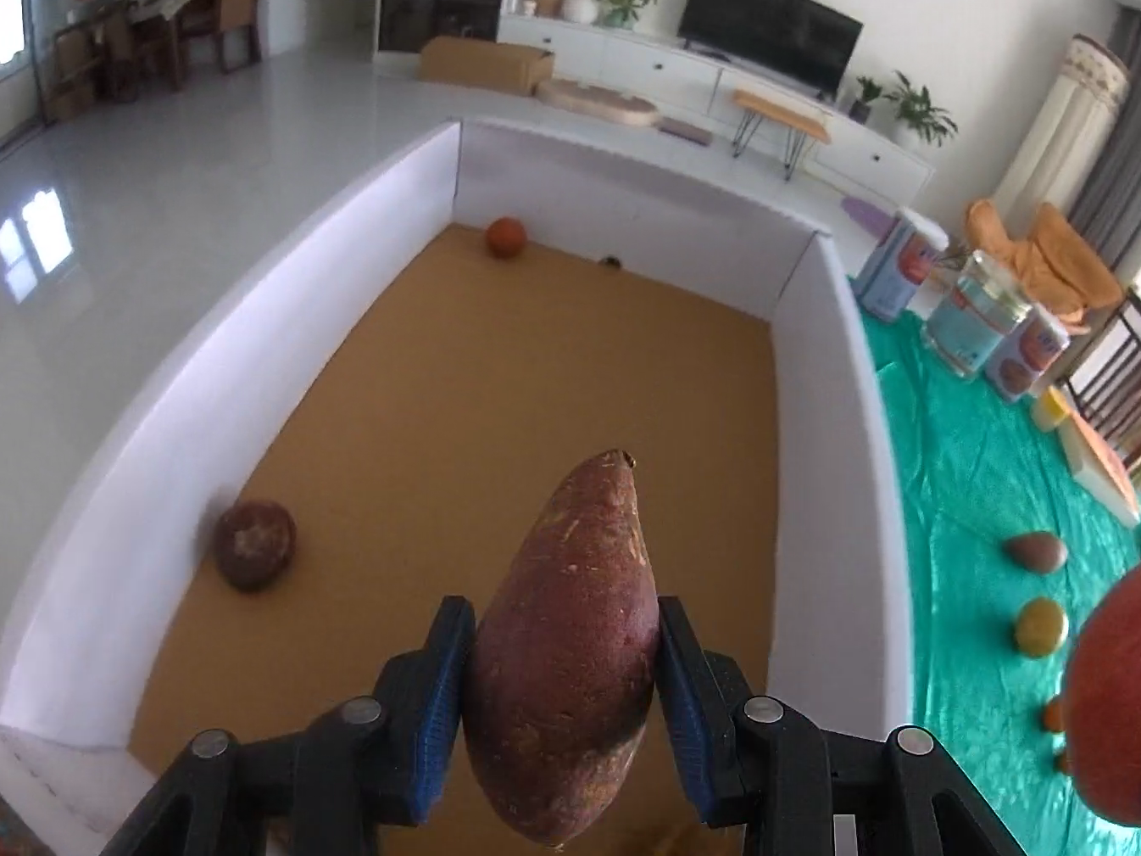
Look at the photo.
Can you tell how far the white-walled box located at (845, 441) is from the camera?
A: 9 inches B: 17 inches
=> A
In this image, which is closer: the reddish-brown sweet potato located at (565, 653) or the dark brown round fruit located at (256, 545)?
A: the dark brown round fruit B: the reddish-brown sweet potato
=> B
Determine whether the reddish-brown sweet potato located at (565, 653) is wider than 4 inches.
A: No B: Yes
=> A
